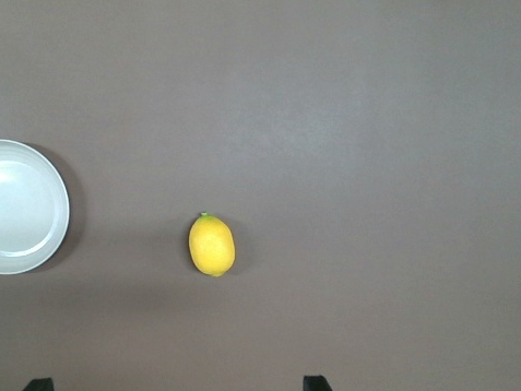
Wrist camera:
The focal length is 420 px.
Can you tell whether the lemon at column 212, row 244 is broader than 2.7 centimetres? yes
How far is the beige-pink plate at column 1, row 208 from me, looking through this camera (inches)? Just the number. 24.9
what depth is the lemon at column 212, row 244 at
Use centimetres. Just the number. 57.9
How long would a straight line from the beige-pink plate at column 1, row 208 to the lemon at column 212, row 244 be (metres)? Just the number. 0.324
